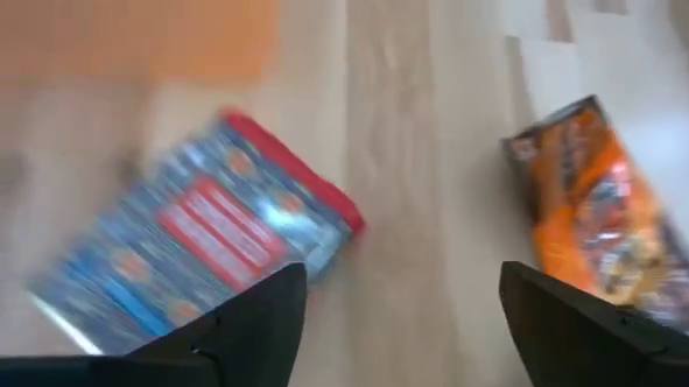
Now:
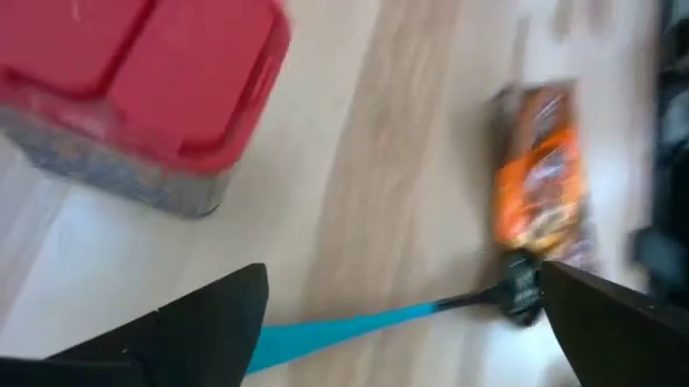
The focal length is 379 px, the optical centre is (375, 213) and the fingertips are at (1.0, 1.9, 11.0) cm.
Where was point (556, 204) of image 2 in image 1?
[624, 239]
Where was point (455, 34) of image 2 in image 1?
[436, 96]
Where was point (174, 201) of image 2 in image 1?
out of view
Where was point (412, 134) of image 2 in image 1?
[422, 232]
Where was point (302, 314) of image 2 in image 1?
out of view
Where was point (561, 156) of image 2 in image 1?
[610, 184]
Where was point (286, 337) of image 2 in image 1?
out of view
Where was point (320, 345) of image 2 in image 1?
out of view
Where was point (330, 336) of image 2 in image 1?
out of view
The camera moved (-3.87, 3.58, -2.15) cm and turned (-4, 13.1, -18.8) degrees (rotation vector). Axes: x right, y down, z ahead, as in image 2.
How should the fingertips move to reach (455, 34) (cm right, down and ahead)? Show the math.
Same point in image 1: (436, 96)
Lens distortion: small
Corrected for the turn = (436, 96) rotated by (4, -13.1, 18.8) degrees = (389, 82)
Parallax in x = 389 - 455 = -66 px
Pixels from centre = 389 - 375 = 14 px
Depth = (focal length * move right - pixels from centre * move ahead) / parallax = (379 * (-3.87) - 14 * (-2.15)) / (-66) = (-1466.73 - (-30.1)) / (-66) = -1436.63 / (-66) = 21.8 cm
Right of the camera = (x - centre x) * depth / focal length = (455 - 375) * 21.8 / 379 = 4.6 cm
Down from the camera = (y - centre y) * depth / focal length = (34 - 213) * 21.8 / 379 = -10.3 cm
Offset = (right, down, depth) - fingertips = (4.6, -10.3, 21.8) - (1.0, 1.9, 11.0) = (3.6, -12.2, 10.8) cm
Is that point where the fingertips would close? no
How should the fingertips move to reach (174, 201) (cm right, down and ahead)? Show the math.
Same point in image 1: out of view, so can't triangulate
Depth by eye: about 11.8 cm
Right of the camera = (x - centre x) * depth / focal length = (174 - 375) * 11.8 / 379 = -6.3 cm
Down from the camera = (y - centre y) * depth / focal length = (201 - 213) * 11.8 / 379 = -0.4 cm
Offset = (right, down, depth) - fingertips = (-6.3, -0.4, 11.8) - (1.0, 1.9, 11.0) = (-7.3, -2.3, 0.8) cm
Is that point where the fingertips would close? no
